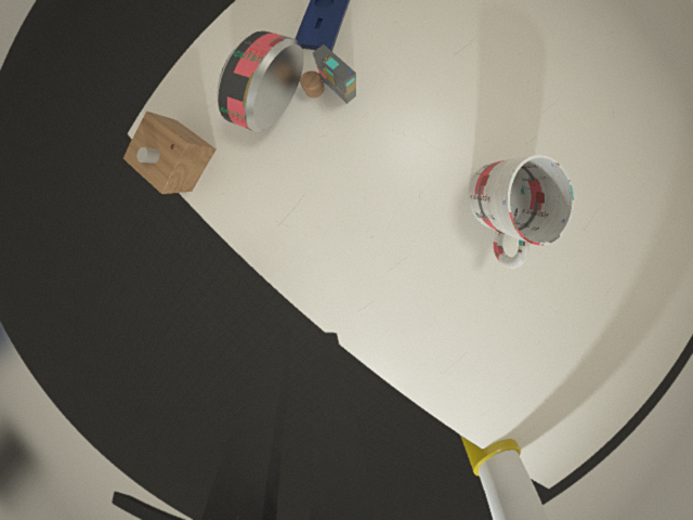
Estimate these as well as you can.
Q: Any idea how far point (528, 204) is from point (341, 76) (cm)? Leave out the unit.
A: 21
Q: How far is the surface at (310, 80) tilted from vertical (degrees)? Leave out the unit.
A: 90
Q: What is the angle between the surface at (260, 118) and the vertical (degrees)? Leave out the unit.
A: 0
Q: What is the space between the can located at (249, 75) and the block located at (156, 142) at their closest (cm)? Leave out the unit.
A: 4
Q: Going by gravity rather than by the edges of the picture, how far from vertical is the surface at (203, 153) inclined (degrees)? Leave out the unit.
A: 0
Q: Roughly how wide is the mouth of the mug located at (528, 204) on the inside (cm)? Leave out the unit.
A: 7
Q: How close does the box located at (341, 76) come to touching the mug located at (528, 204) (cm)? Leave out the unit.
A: 13
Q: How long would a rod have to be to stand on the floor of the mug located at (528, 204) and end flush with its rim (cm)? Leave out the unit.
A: 7
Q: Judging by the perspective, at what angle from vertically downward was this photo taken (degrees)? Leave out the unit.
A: 15
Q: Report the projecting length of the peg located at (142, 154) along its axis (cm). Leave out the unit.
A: 2
